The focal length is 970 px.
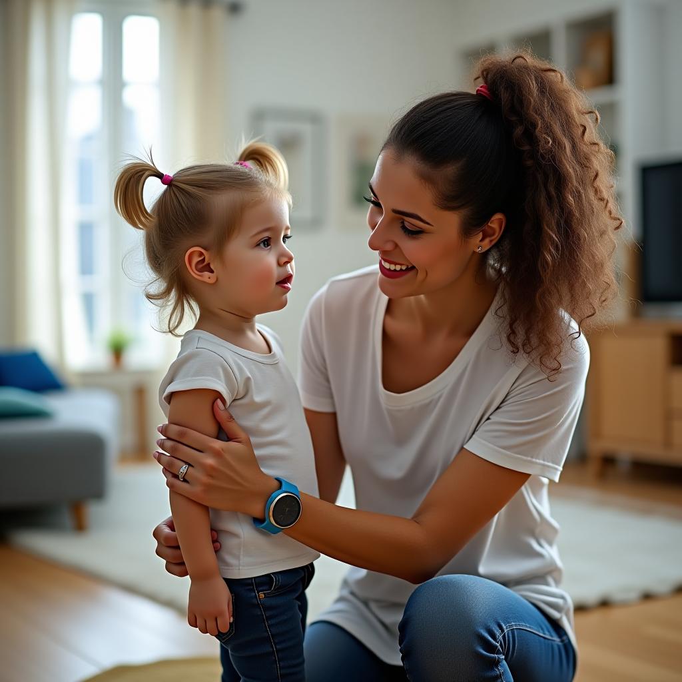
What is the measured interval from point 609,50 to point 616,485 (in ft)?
8.83

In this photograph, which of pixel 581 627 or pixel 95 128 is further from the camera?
pixel 95 128

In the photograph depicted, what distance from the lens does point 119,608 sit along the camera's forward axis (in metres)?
3.04

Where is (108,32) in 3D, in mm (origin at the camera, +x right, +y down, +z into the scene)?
(-1477, -1955, 6133)

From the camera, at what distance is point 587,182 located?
5.34 ft

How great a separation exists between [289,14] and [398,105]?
1.03 meters

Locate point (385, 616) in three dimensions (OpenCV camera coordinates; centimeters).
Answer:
(8, 51, 180)

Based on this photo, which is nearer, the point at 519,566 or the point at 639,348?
the point at 519,566

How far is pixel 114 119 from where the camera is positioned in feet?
20.1

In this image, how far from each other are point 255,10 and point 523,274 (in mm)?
5344

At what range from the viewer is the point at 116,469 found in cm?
556

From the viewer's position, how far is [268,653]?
1.48 metres

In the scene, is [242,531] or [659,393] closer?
[242,531]

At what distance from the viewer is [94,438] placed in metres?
3.93

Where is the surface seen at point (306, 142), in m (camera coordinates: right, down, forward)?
(-0.24, -1.37, 6.68)

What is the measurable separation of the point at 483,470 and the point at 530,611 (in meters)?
0.26

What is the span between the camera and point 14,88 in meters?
5.72

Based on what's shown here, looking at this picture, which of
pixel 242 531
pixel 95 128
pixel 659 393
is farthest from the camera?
pixel 95 128

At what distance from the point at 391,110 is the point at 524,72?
5440mm

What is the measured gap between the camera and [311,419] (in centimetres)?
188

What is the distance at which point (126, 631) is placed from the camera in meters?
2.80

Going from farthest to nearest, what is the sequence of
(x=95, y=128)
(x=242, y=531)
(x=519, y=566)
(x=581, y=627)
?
(x=95, y=128)
(x=581, y=627)
(x=519, y=566)
(x=242, y=531)

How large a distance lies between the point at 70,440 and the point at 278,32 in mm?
3698
